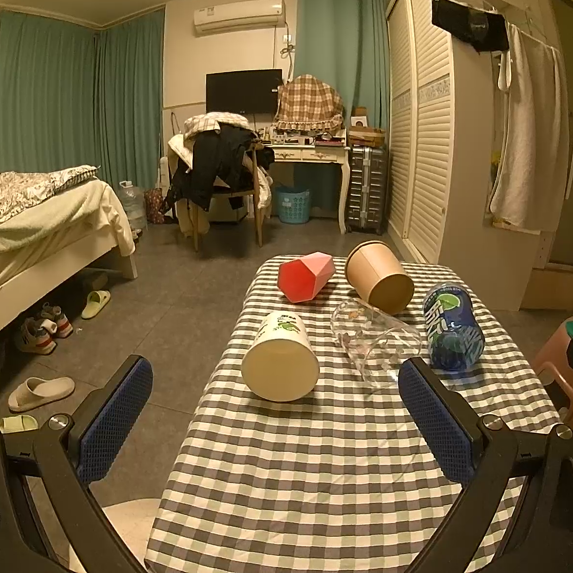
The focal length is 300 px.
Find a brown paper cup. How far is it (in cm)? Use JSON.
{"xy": [376, 275], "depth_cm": 38.5}
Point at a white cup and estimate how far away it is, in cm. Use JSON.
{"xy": [279, 367], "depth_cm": 25.8}
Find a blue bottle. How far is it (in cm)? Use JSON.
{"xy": [455, 336], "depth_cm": 27.6}
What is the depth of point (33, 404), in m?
0.717
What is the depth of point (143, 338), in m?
1.153
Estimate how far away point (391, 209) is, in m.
2.369
